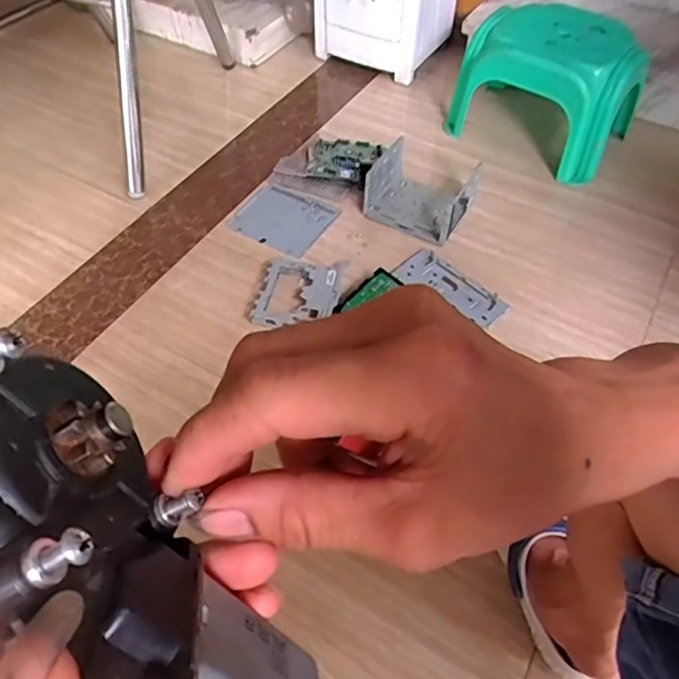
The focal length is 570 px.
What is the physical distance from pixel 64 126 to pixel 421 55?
791 mm

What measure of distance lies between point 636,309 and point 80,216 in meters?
1.02

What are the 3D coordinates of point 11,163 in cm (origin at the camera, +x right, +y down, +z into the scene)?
(-68.6, -36.7, 119.1)

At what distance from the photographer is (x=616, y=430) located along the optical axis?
7.35 inches

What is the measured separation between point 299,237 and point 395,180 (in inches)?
8.76

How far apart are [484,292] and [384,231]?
223 millimetres

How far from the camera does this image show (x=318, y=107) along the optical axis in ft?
4.48

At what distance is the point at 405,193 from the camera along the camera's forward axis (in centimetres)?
109.6

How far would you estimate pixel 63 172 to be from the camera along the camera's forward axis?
1.18m

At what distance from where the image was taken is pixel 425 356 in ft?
0.47

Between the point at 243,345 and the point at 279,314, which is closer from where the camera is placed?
the point at 243,345

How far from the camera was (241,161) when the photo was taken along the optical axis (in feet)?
3.90

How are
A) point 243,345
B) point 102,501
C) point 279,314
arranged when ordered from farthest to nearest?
point 279,314 > point 243,345 > point 102,501

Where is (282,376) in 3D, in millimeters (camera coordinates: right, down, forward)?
(-15, 10, 146)

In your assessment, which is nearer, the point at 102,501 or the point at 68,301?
the point at 102,501

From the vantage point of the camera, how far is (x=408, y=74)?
4.092ft

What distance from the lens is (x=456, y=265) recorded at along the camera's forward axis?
39.54 inches

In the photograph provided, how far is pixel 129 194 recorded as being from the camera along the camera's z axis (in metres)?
1.13

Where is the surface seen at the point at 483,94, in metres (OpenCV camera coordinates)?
(0.306, -0.521, 1.214)

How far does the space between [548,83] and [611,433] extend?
99.3 cm

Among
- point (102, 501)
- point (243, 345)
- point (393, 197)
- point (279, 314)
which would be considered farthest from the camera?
point (393, 197)

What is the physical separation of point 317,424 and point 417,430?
25 mm
